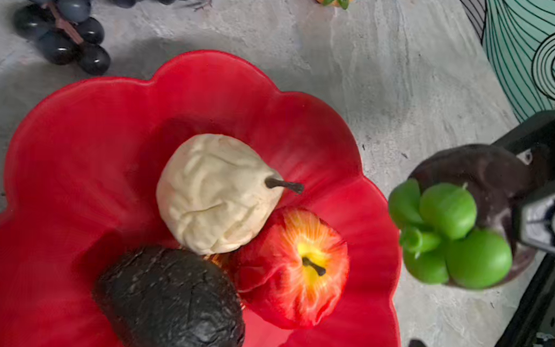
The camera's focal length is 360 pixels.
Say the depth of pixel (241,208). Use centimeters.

approx. 19.3 cm

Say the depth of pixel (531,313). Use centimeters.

approx. 41.5 cm

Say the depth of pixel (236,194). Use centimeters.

approx. 19.3 cm

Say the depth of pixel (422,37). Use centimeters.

approx. 45.5 cm

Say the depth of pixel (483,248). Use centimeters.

approx. 12.5 cm

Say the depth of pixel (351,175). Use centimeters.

approx. 28.0 cm

